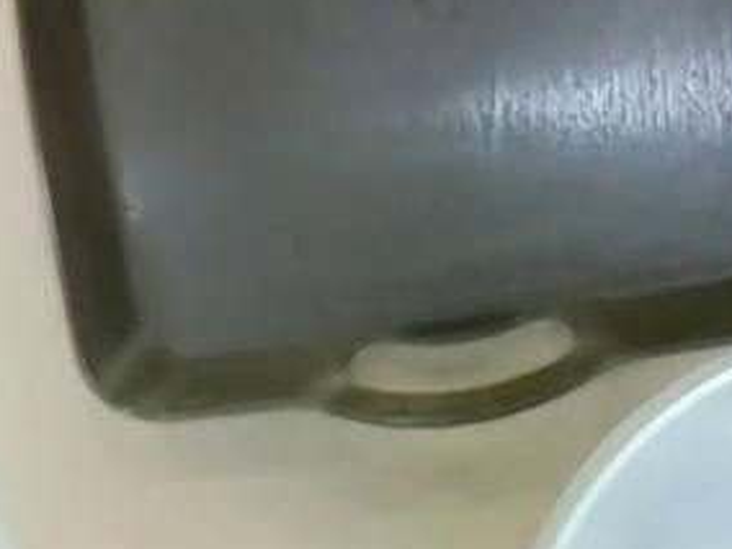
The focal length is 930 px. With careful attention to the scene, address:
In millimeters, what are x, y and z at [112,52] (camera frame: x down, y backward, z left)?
(-87, -353, 101)

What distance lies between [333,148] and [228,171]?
42 millimetres

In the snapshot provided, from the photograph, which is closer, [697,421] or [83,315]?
[697,421]

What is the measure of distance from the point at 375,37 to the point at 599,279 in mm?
121

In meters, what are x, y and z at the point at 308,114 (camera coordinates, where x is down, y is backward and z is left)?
(-0.059, -0.344, 0.022)

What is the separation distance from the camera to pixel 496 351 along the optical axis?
0.338 metres

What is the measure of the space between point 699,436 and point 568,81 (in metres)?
0.217

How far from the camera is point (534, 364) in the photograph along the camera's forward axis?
0.330 m

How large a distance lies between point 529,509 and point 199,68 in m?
0.214

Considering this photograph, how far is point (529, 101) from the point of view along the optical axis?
0.329m

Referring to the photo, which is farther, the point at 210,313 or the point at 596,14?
the point at 210,313

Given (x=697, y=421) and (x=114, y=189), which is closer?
(x=697, y=421)

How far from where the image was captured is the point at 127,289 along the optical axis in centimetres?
36.7

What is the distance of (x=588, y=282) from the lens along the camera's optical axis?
1.104 feet

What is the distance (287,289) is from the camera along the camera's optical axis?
357 mm

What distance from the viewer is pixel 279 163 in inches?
13.74

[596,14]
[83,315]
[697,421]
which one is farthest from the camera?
[83,315]

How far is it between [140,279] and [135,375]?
0.124 feet

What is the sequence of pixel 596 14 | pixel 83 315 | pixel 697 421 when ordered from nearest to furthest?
pixel 697 421, pixel 596 14, pixel 83 315

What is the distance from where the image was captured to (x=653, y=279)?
0.332 meters

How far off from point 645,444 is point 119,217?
276 millimetres

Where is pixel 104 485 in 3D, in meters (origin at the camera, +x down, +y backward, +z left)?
(0.089, -0.387, 0.115)

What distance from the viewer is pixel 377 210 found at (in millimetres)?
345
